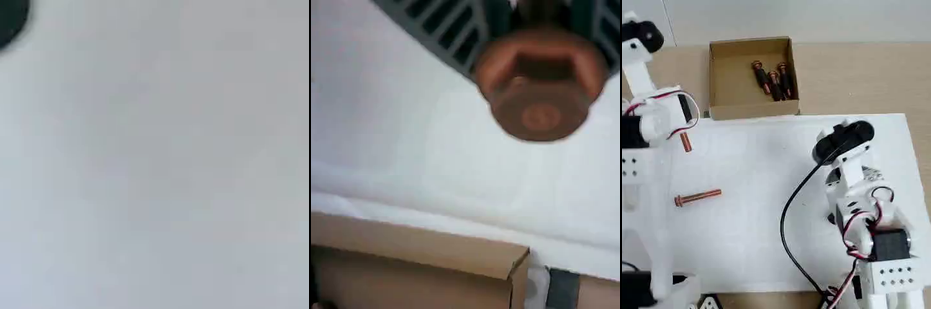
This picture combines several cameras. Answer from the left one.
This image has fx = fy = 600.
How far from the camera would you say the point at (x=27, y=132) is?
A) 23.9 cm
B) 50.0 cm
A
What distance is the point at (x=14, y=283) from the camera at?
A) 51.6 cm
B) 34.4 cm
C) 77.3 cm
D) 23.0 cm
D
What distance separates the point at (x=35, y=308) from the camera?
A) 15.4 cm
B) 22.8 cm
B
I'd like the distance from the camera to the point at (x=29, y=264).
A) 164.9 cm
B) 23.1 cm
C) 44.5 cm
D) 85.7 cm
B
Looking at this photo, what's the depth of the point at (x=31, y=241)?
A) 23.3 cm
B) 47.6 cm
C) 97.1 cm
D) 198.0 cm
A
